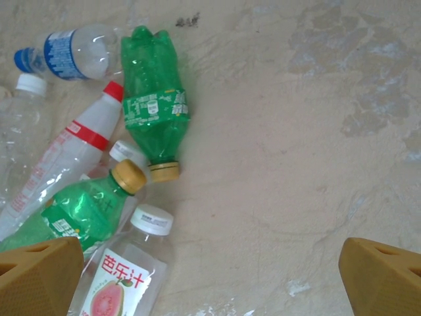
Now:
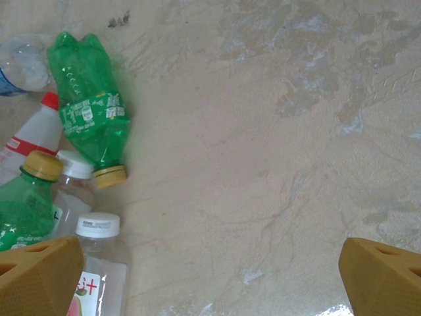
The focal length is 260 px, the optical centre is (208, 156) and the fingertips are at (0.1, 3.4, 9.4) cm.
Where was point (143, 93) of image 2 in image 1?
[204, 94]
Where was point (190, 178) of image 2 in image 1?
[245, 184]
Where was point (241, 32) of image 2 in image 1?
[313, 48]
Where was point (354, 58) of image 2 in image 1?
out of view
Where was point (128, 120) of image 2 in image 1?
[189, 118]
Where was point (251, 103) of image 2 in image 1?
[316, 118]
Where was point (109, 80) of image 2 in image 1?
[177, 77]
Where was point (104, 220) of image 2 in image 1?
[162, 218]
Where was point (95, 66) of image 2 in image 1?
[166, 62]
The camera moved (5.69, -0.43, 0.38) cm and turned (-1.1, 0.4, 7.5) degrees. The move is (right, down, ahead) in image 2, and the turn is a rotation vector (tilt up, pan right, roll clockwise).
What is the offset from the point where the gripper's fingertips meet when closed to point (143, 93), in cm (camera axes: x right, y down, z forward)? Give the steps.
Match in image 1: (204, 94)
Lens distortion: small
Corrected for the turn = (204, 94) rotated by (1.1, -0.4, -7.5) degrees = (194, 90)
Shift in x = 194 − 143 = 51 px
Pixels from centre = 194 − 208 = -14 px
Depth = (focal length × move right − pixels from centre × move ahead) / shift = (260 × 5.69 − (-14) × 0.38) / 51 = (1479.4 − (-5.32)) / 51 = 1484.72 / 51 = 29.1 cm
Right of the camera = (x − centre x) × depth / focal length = (143 − 208) × 29.1 / 260 = -7.3 cm
Down from the camera = (y − centre y) × depth / focal length = (93 − 156) × 29.1 / 260 = -7.1 cm
Offset = (right, down, depth) − fingertips = (-7.3, -7.1, 29.1) − (0.1, 3.4, 9.4) = (-7.4, -10.5, 19.7) cm
Is that point where the fingertips would close? no
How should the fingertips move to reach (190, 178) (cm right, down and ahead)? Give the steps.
Match in image 1: (245, 184)
Lens distortion: small
Corrected for the turn = (245, 184) rotated by (1.1, -0.4, -7.5) degrees = (246, 174)
Shift in x = 246 − 190 = 56 px
Pixels from centre = 246 − 208 = 38 px
Depth = (focal length × move right − pixels from centre × move ahead) / shift = (260 × 5.69 − 38 × 0.38) / 56 = (1479.4 − 14.44) / 56 = 1464.96 / 56 = 26.2 cm
Right of the camera = (x − centre x) × depth / focal length = (190 − 208) × 26.2 / 260 = -1.8 cm
Down from the camera = (y − centre y) × depth / focal length = (178 − 156) × 26.2 / 260 = 2.2 cm
Offset = (right, down, depth) − fingertips = (-1.8, 2.2, 26.2) − (0.1, 3.4, 9.4) = (-1.9, -1.2, 16.8) cm
Is that point where the fingertips would close? no
